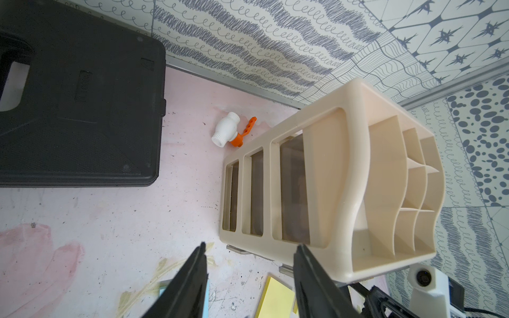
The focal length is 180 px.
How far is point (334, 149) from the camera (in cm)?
16.5
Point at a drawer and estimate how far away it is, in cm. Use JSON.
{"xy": [330, 170], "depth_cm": 16.5}
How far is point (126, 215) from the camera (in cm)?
27.6
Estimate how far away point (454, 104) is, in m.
0.561
